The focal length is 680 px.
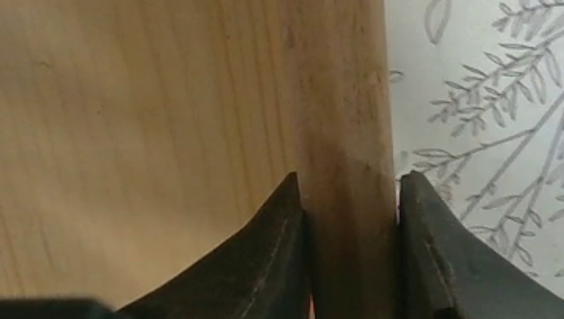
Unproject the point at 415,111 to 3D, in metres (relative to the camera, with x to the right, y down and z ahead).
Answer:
(0.033, -0.012, 0.162)

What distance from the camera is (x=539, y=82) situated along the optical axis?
0.155 m

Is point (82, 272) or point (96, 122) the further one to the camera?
point (82, 272)

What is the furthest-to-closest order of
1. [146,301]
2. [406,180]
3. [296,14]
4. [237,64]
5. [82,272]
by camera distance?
[82,272] → [237,64] → [406,180] → [296,14] → [146,301]

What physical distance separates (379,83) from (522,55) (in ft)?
0.192

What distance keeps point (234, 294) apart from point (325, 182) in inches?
1.45

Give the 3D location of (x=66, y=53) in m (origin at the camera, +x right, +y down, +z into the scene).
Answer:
(-0.049, -0.025, 0.162)

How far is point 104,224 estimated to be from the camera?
181 millimetres

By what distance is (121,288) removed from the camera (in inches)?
7.46

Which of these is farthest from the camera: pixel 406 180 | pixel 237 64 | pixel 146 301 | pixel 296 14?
pixel 237 64

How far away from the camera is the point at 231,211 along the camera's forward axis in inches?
6.91

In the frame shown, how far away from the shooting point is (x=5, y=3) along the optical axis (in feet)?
0.520

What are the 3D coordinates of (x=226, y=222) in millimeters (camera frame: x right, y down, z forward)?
(-14, 16, 177)

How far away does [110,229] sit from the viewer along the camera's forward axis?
18.2 cm

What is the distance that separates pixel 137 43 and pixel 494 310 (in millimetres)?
111

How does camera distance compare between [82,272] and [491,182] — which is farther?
[82,272]

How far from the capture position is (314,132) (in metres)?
0.114

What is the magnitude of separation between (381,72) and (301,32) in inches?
0.60

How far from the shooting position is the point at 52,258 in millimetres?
188

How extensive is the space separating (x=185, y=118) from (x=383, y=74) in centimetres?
6.6

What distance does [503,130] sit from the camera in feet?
0.530

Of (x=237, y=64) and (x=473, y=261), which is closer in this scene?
(x=473, y=261)
